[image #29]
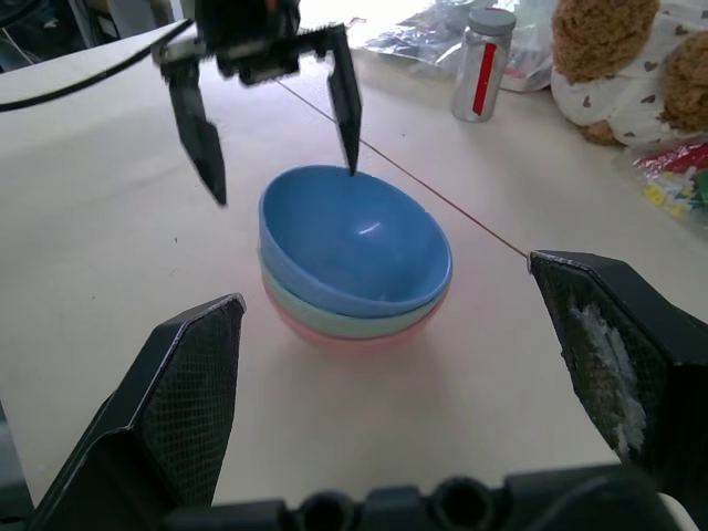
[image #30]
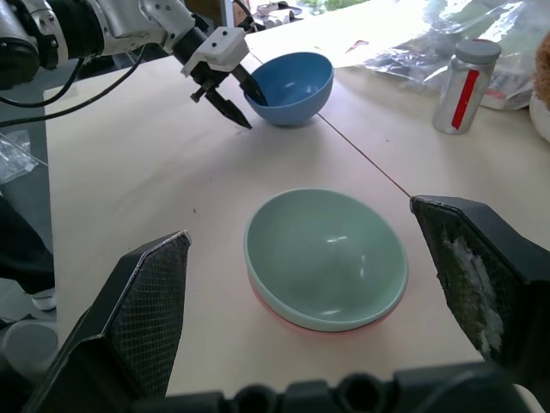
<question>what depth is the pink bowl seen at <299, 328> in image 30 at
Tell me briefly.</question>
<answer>It's 23.4 cm away.</answer>
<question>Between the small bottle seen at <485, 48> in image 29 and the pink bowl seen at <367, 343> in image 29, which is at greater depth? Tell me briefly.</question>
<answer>The small bottle is further away.</answer>
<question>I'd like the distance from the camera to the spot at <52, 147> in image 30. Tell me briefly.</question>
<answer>Around 47.2 cm.</answer>
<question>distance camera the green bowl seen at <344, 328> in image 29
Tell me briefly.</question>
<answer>23.5 cm or so.</answer>
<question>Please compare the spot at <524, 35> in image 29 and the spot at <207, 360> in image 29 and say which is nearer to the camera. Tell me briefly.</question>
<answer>Closer: the spot at <207, 360> in image 29</answer>
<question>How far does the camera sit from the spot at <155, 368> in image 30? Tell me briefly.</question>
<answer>About 7.2 cm from the camera.</answer>
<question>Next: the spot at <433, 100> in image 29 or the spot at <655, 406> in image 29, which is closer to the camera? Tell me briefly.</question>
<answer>The spot at <655, 406> in image 29 sits closer.</answer>
